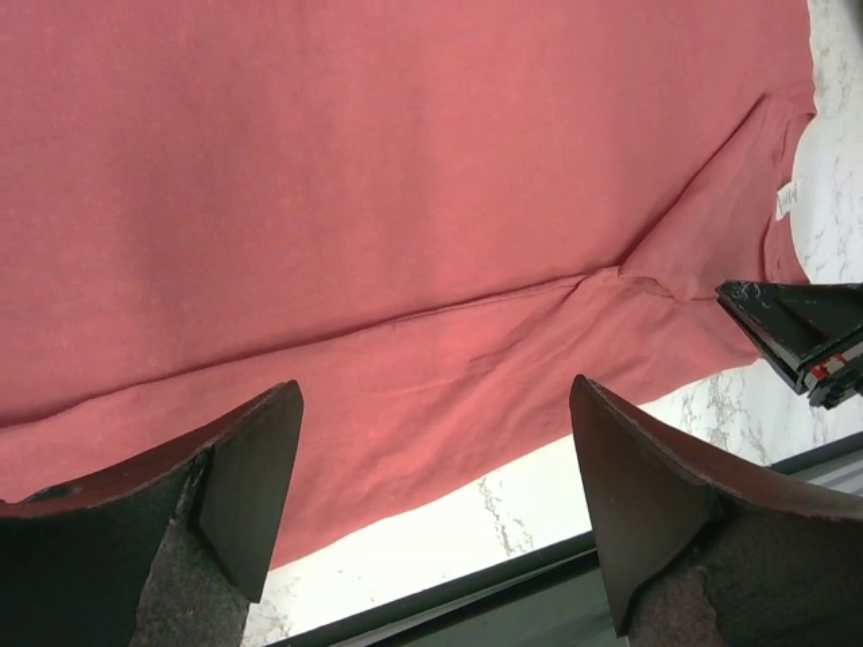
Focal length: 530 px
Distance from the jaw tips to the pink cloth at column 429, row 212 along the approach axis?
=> 16.0 centimetres
